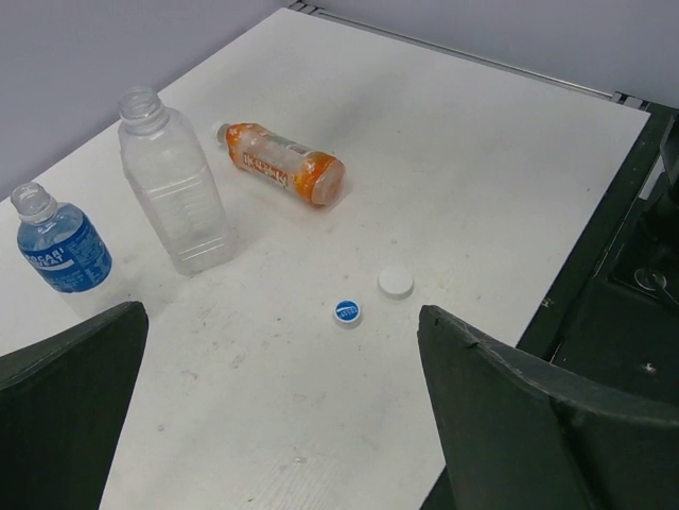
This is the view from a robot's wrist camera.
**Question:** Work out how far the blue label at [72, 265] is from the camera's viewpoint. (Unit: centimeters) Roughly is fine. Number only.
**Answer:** 42

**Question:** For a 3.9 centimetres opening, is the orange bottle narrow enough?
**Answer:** no

